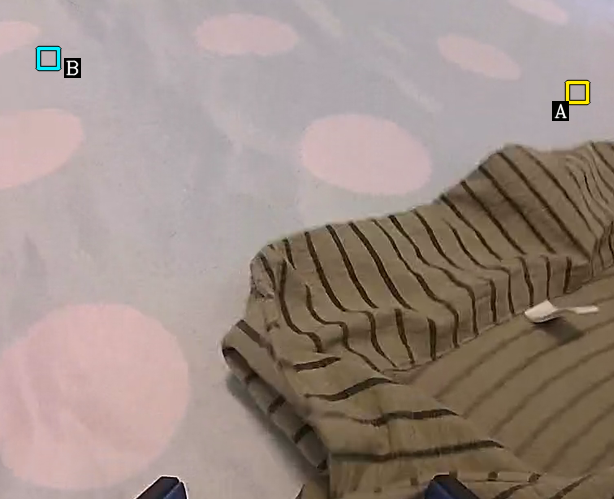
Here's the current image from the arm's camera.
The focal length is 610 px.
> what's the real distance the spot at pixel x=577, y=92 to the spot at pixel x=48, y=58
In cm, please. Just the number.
36.9
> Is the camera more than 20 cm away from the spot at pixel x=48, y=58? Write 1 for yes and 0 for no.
1
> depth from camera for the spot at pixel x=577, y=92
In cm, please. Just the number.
42.4
